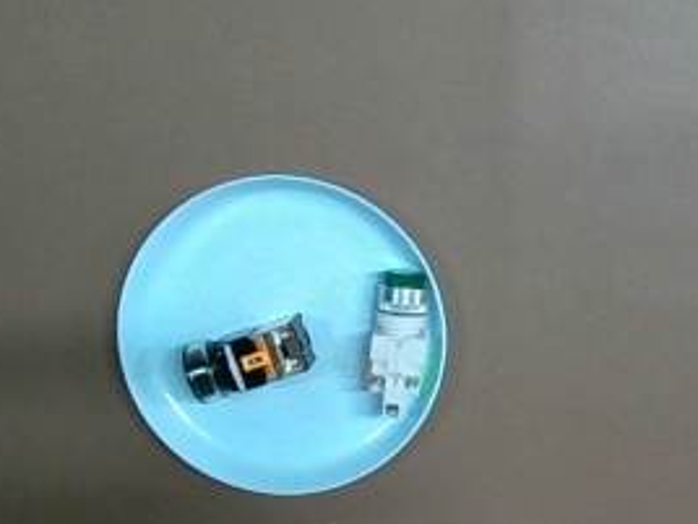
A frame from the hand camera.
What's the distance to the blue plate seen at column 264, row 457 from the camera position? In m, please.
~0.610 m.

Compute the depth of the spot at pixel column 548, row 298 in camera coordinates. In m, please.
~0.584 m.

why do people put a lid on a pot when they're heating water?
the lid keeps heat in, so the water boils faster.

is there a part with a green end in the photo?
yes, the pale part on the right has a green end.

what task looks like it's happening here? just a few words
sorting small parts on a plate

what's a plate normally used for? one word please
eating

